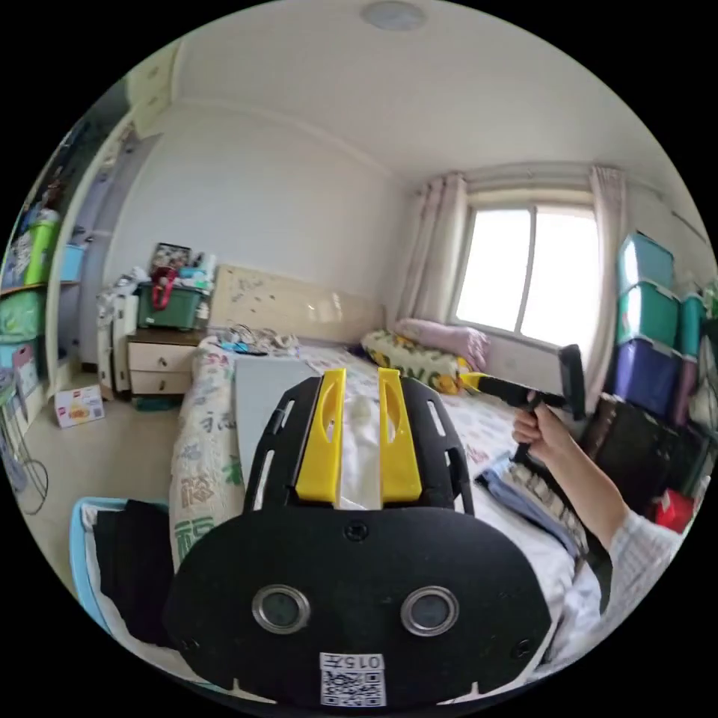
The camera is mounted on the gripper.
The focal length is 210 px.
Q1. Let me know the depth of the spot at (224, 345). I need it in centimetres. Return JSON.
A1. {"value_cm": 190.5}

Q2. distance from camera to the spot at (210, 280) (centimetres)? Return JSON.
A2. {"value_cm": 215.4}

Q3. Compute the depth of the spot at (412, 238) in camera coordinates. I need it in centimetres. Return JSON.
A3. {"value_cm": 348.7}

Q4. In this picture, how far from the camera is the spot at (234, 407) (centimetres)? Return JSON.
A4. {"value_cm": 94.7}

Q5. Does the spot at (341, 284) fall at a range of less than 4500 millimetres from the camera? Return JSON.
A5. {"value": true}

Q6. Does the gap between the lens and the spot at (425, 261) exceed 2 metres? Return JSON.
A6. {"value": true}

